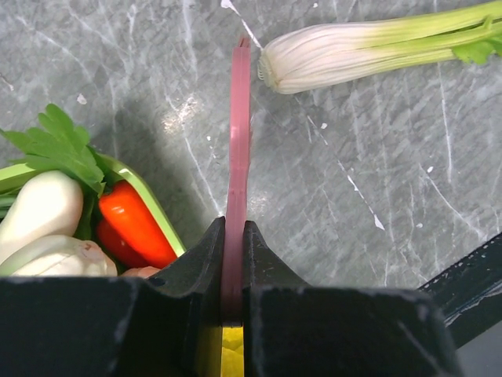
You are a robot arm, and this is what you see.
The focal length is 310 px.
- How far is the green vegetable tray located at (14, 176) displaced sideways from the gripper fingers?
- 19.1 centimeters to the left.
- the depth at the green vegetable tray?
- About 25.2 centimeters.
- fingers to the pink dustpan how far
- About 2.6 centimeters.
